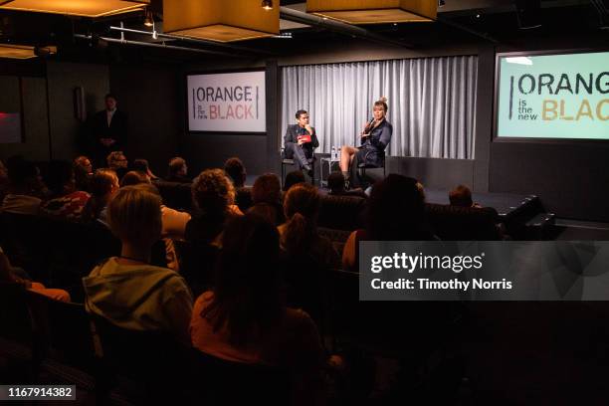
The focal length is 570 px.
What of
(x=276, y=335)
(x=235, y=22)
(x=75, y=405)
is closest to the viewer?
(x=276, y=335)

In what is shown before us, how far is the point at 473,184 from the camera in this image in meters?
8.65

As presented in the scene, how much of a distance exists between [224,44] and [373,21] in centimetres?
545

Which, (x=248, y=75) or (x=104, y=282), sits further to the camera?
(x=248, y=75)

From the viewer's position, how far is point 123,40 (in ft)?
28.2

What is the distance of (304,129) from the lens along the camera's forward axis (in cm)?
893

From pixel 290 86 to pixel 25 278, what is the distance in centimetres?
811

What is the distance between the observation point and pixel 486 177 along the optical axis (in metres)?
8.46

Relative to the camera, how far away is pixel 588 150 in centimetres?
751

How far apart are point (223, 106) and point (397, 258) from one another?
30.9 feet

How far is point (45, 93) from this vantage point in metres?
10.1

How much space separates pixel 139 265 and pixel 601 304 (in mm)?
3777

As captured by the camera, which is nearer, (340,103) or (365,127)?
(365,127)

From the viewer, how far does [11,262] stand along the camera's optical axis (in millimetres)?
4051

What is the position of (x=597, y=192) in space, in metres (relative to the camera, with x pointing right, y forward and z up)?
(3.87, 7.49, 0.14)

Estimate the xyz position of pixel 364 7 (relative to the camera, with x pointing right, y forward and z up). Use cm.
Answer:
(43, 407, 140)

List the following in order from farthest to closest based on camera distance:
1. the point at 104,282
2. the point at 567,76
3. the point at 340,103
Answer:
the point at 340,103 → the point at 567,76 → the point at 104,282

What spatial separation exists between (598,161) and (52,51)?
7.71m

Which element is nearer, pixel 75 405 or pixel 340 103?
pixel 75 405

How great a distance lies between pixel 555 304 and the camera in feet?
14.4

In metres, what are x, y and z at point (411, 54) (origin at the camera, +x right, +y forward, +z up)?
(1.71, 9.09, 2.38)

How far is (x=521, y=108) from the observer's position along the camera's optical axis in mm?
7969

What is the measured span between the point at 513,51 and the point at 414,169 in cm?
236
